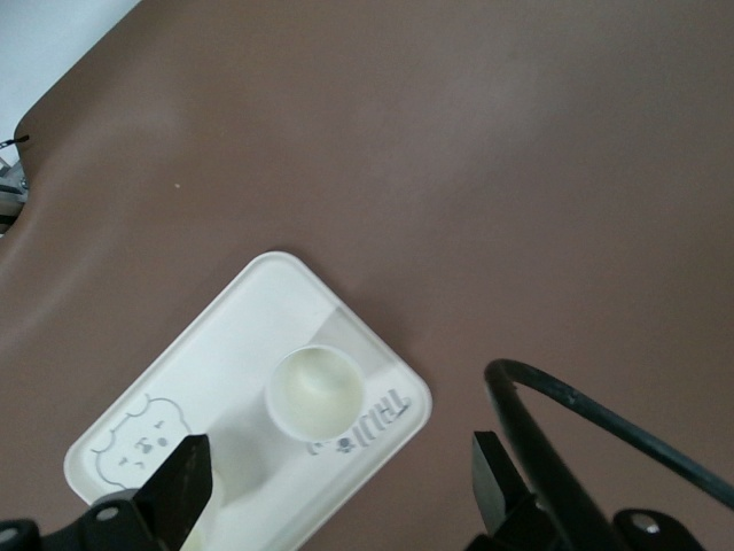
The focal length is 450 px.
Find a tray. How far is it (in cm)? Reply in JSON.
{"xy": [279, 484], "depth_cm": 43.3}
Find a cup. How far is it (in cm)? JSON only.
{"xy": [314, 389], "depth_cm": 41.6}
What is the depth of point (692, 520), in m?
0.43
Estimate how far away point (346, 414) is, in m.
0.36
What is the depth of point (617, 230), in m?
0.42
